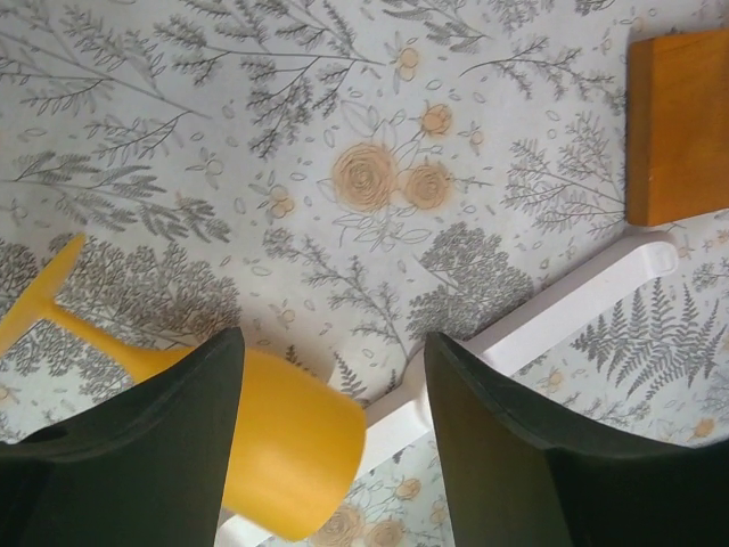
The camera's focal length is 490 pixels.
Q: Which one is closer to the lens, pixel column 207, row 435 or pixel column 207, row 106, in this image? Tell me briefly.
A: Pixel column 207, row 435 is nearer the lens.
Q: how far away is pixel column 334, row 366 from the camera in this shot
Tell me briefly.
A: The camera is 30.8 cm from pixel column 334, row 366.
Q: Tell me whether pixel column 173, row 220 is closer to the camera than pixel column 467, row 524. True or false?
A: False
